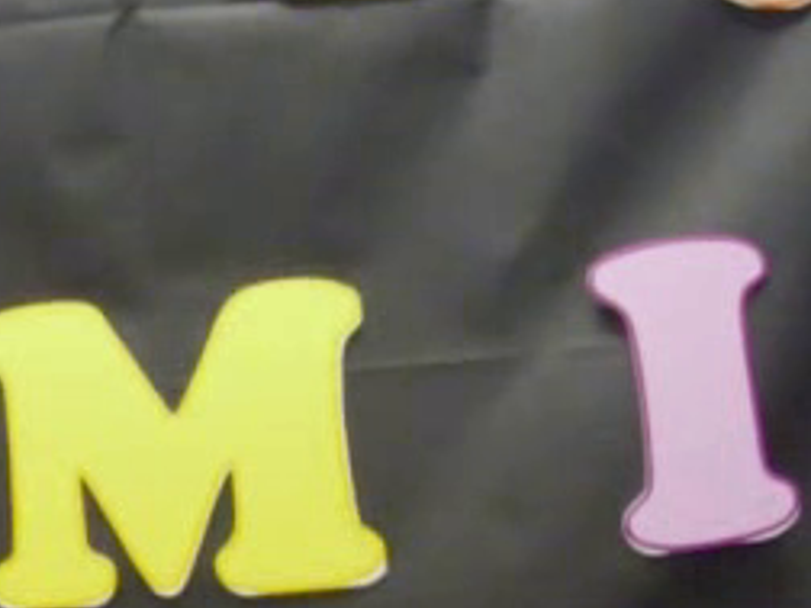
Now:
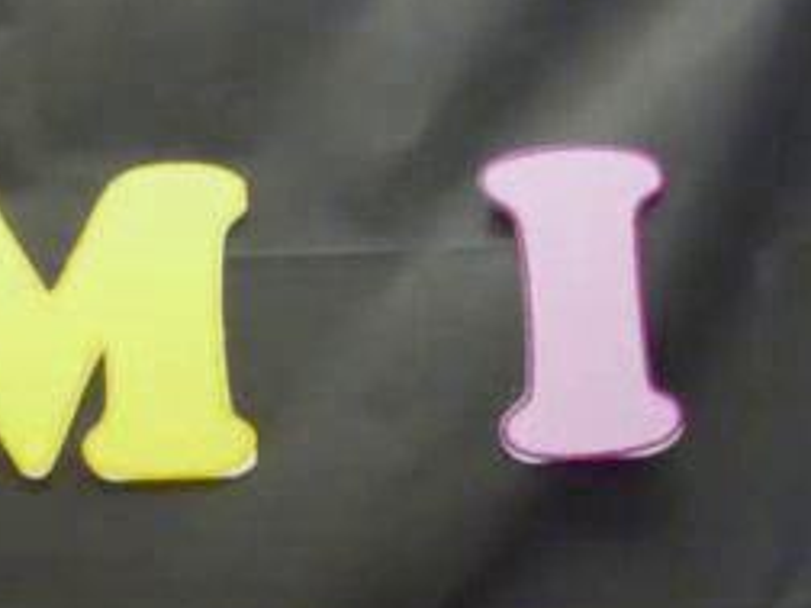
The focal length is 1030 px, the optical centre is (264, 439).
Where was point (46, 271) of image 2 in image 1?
[168, 393]
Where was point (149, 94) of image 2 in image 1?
[257, 209]
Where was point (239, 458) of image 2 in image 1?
[370, 567]
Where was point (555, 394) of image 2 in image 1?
[674, 485]
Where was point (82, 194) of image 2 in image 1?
[198, 313]
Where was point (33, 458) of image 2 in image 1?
[166, 577]
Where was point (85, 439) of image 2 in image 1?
[216, 556]
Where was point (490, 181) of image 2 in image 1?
[599, 279]
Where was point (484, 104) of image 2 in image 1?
[586, 201]
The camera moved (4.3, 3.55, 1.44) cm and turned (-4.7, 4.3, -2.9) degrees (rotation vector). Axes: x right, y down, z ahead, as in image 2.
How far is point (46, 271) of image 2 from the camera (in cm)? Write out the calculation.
Same point in image 1: (168, 393)
Lens distortion: too large to triangulate
Depth by eye ≈ 85.4 cm
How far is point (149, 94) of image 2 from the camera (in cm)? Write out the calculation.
Same point in image 1: (257, 209)
Lens distortion: too large to triangulate
Depth by eye ≈ 85.2 cm
